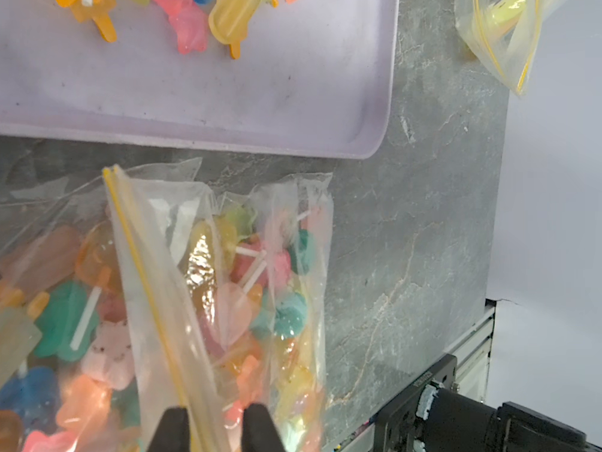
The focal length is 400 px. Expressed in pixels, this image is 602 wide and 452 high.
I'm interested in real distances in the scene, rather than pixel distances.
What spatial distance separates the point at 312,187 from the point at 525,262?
1.732 ft

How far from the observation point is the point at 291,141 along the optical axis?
218 mm

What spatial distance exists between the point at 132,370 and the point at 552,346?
0.68 metres

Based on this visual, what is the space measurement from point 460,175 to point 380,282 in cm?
19.6

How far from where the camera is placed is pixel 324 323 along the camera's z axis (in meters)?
0.28

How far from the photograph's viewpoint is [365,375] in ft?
1.13

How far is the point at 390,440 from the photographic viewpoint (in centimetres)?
39.0

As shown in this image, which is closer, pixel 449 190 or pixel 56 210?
pixel 56 210

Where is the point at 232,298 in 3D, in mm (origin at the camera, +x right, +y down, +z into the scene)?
(-28, 26, 157)

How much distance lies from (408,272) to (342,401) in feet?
0.42

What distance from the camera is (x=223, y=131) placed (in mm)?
175

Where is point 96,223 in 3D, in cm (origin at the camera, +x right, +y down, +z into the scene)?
(-7.1, -0.1, 12.8)

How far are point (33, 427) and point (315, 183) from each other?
17.6cm

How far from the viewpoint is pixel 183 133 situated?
0.513ft

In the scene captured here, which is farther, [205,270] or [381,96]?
[381,96]

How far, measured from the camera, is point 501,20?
14.80 inches

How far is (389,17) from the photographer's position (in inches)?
10.90

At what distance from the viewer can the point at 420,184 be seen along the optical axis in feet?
1.27

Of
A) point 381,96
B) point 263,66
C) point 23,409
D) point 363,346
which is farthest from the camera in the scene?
point 363,346

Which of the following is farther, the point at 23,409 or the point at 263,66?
the point at 263,66

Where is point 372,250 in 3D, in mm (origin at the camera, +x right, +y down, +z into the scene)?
(49, 16, 325)

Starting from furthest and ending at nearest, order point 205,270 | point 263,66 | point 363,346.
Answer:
point 363,346 → point 263,66 → point 205,270

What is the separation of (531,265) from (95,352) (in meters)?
0.66
